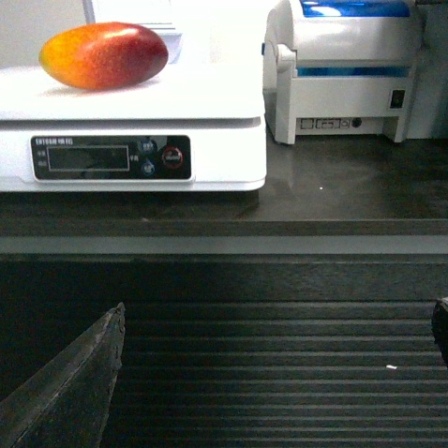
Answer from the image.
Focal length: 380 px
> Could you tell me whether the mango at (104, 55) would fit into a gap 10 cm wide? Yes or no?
yes
